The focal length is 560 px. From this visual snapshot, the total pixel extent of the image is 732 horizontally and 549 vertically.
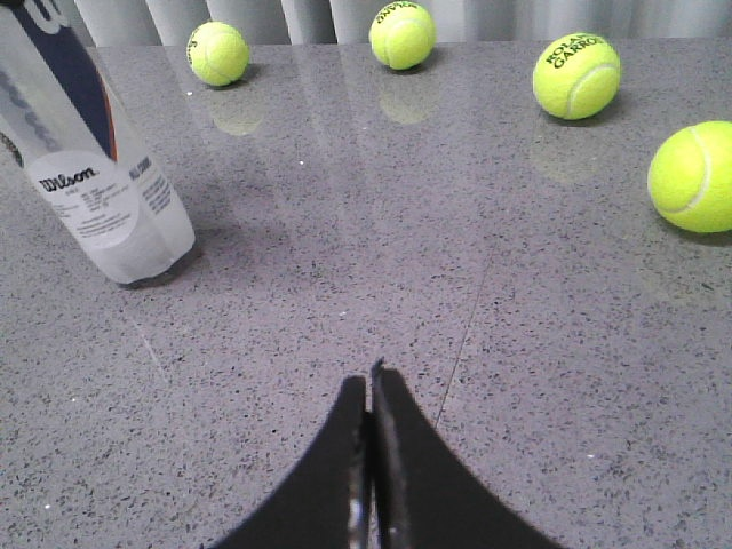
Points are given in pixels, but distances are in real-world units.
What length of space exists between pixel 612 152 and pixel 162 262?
345mm

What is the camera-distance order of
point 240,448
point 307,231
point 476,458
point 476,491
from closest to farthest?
1. point 476,491
2. point 476,458
3. point 240,448
4. point 307,231

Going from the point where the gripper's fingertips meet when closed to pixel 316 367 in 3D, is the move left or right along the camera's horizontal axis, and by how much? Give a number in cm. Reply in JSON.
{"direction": "left", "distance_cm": 3.0}

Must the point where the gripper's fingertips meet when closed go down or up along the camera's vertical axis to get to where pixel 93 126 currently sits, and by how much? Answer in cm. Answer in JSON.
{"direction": "up", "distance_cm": 11.0}

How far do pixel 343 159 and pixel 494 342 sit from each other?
237 mm

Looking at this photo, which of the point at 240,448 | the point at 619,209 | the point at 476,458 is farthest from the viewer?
the point at 619,209

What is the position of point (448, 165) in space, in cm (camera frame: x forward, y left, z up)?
(45.6, -7.0, 7.8)

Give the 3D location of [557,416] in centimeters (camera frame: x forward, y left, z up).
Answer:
(27.8, -9.6, -7.6)

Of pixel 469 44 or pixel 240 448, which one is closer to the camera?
pixel 240 448

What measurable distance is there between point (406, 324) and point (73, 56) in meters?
0.240

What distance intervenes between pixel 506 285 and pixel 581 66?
0.200m

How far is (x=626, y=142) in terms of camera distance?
17.28 inches

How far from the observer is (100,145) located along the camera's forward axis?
1.115 ft

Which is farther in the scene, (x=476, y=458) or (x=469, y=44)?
(x=469, y=44)

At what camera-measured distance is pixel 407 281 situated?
14.36 inches

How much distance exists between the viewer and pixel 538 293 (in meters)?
0.339

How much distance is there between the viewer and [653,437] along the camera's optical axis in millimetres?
263

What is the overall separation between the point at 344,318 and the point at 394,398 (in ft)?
0.822

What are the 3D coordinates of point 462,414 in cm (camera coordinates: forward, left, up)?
(28.7, -5.1, -7.8)

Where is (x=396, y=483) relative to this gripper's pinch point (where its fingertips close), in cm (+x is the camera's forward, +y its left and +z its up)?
(-3.9, -0.2, 0.2)

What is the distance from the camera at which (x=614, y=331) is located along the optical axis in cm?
30.9

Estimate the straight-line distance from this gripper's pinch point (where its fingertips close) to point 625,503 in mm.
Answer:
182

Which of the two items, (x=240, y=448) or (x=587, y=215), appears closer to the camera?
(x=240, y=448)

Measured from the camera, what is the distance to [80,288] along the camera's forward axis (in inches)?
16.40

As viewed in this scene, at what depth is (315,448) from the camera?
3.32 inches

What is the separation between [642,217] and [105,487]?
356mm

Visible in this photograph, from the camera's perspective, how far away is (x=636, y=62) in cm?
52.9
